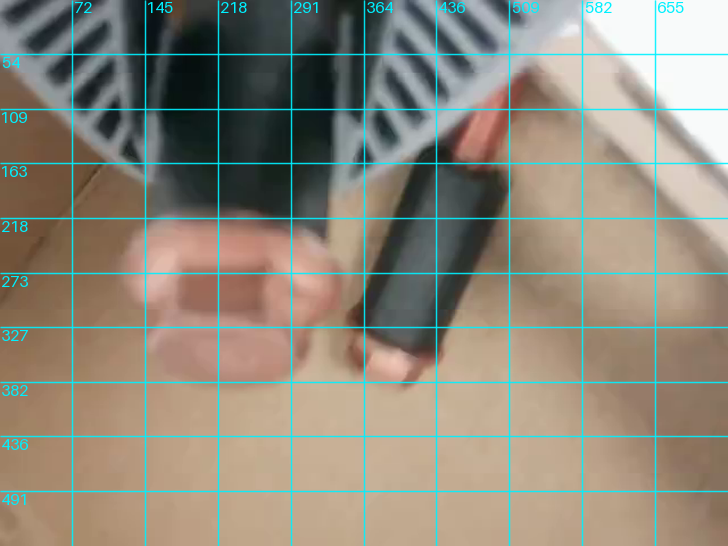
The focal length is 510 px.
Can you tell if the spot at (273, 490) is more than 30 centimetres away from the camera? No
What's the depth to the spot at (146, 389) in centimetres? 15.0 centimetres
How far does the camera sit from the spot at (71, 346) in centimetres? 15.1 centimetres
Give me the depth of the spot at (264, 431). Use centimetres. 15.2 centimetres
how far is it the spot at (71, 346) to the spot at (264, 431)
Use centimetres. 6.2 centimetres
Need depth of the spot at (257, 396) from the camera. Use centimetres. 15.5 centimetres
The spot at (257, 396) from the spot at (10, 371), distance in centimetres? 7.0 centimetres
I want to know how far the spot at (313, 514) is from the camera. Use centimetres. 14.8 centimetres
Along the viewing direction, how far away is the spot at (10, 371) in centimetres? 14.7 centimetres
